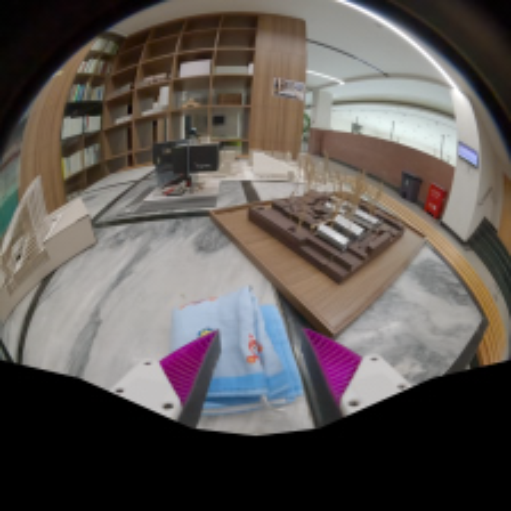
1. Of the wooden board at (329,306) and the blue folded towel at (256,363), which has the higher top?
the blue folded towel
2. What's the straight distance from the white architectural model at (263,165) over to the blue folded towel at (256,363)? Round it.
104 cm
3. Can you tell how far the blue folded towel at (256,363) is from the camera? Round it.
17 cm
